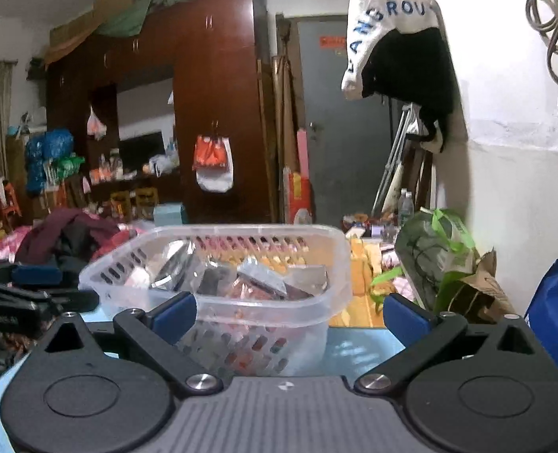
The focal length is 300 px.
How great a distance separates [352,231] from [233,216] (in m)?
1.286

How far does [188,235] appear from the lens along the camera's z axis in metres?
0.422

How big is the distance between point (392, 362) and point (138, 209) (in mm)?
3036

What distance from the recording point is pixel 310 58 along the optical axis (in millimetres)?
2359

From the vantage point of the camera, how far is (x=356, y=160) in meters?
2.600

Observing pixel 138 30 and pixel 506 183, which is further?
pixel 138 30

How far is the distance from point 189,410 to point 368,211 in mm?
2804

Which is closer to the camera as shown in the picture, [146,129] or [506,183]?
[506,183]

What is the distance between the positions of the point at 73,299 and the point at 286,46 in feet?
9.742

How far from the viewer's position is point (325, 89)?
2429 mm

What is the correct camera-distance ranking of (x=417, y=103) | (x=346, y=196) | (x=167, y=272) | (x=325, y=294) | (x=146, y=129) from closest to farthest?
1. (x=325, y=294)
2. (x=167, y=272)
3. (x=417, y=103)
4. (x=346, y=196)
5. (x=146, y=129)

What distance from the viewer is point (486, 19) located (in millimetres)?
589

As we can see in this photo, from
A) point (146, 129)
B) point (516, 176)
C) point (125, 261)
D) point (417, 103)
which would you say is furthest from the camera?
point (146, 129)

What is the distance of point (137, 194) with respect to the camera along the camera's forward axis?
8.900ft

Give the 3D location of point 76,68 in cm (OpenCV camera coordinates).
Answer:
(-228.8, -174.7, 236.6)

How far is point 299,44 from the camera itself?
7.673 ft

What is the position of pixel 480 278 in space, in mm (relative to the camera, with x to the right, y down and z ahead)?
(586, 154, 710)

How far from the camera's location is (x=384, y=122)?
8.074 feet

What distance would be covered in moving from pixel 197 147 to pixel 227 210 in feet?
1.973

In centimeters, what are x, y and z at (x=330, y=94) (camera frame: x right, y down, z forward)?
(45.2, -118.8, 243.5)

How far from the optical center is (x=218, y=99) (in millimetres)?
2284

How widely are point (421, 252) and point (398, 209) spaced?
0.667 metres
